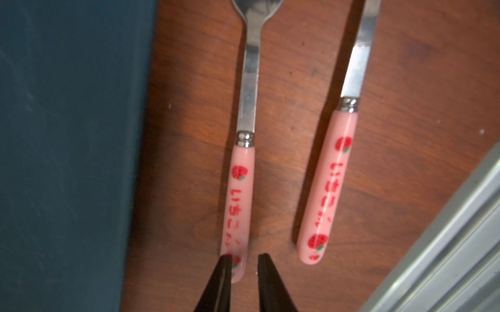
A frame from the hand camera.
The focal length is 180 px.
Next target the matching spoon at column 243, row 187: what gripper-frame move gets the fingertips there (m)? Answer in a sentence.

Expressed in the hand's own frame, the displacement to the matching spoon at column 243, row 187 is 0.002 m to the left, 0.039 m up and 0.007 m forward.

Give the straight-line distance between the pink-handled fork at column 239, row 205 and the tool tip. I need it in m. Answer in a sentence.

The pink-handled fork at column 239, row 205 lies roughly 0.031 m from the fingertips.

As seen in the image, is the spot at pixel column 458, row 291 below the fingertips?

Yes.

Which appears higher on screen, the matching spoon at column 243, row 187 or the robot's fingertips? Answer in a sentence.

In the camera image, the matching spoon at column 243, row 187 appears higher than the robot's fingertips.

